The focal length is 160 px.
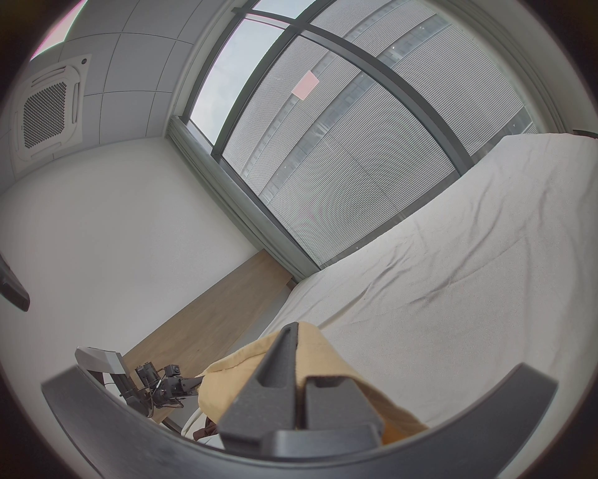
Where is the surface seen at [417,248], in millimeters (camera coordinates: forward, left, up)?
(549, -471, -33)

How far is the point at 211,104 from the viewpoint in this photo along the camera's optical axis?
52.85 inches

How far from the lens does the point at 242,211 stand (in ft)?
4.60

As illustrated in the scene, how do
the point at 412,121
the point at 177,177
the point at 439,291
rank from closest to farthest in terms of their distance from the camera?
the point at 439,291, the point at 412,121, the point at 177,177

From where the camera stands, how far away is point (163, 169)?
1313 mm

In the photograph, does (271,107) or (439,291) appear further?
(271,107)

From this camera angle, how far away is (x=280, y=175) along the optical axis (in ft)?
4.35

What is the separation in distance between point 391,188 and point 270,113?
1.13m

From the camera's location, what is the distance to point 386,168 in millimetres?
950

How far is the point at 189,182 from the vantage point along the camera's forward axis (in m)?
1.47

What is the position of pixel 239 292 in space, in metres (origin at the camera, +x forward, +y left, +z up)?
(1.143, 0.439, -0.393)

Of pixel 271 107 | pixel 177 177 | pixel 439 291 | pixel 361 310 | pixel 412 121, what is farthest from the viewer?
pixel 177 177

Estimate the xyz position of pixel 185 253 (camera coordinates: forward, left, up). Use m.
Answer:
(1.092, 0.870, -0.103)

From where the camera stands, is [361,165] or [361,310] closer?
[361,310]

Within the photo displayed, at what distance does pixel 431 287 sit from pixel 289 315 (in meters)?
0.83

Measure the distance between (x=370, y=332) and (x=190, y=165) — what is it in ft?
6.96

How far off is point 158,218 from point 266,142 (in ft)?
3.68

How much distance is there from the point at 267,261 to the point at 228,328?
0.68m

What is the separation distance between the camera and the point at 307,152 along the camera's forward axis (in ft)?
3.75

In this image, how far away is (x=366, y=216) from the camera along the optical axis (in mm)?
1136

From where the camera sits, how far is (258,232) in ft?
4.68

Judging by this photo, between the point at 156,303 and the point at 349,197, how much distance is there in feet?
4.97

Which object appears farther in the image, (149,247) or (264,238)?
(264,238)
